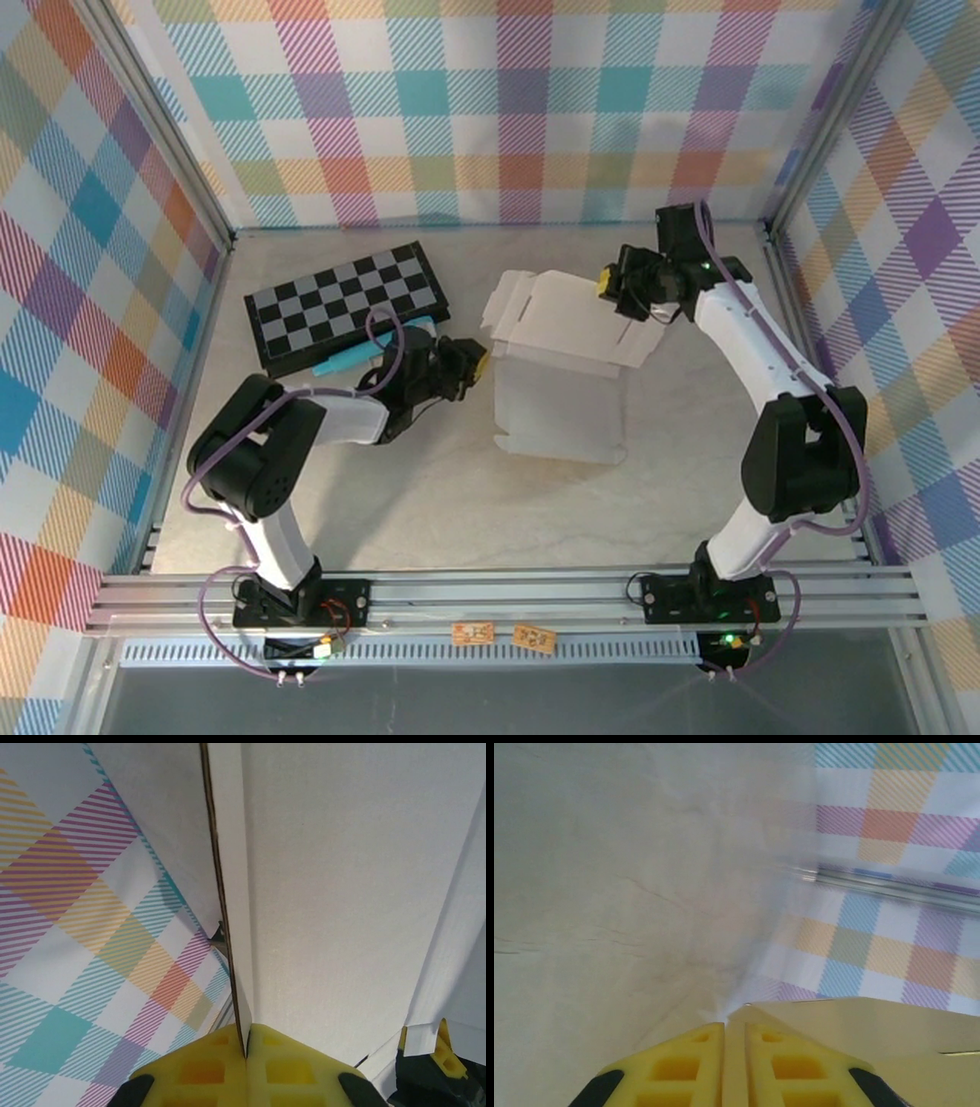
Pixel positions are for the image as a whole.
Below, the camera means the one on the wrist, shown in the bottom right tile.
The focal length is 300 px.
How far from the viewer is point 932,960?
2.196 feet

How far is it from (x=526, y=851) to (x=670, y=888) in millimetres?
89

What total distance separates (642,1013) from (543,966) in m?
0.085

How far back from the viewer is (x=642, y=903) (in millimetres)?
162

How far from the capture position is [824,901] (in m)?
0.780

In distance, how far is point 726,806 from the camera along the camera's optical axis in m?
0.222

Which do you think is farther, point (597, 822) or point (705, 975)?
point (705, 975)

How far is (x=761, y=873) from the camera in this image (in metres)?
0.337

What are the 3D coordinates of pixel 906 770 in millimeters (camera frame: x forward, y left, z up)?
(433, -255, 228)

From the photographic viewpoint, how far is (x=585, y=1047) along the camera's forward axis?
14.9cm

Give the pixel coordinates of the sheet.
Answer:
(874, 1039)

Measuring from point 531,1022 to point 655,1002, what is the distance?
0.088 meters

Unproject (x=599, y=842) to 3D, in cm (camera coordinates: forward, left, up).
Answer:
(12.7, 5.7, 3.6)

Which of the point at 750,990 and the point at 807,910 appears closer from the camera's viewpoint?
the point at 750,990

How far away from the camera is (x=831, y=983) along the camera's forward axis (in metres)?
0.711

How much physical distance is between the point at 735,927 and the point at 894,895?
57.5 centimetres

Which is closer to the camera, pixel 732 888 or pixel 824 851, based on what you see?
pixel 732 888

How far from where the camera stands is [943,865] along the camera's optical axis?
0.605 meters
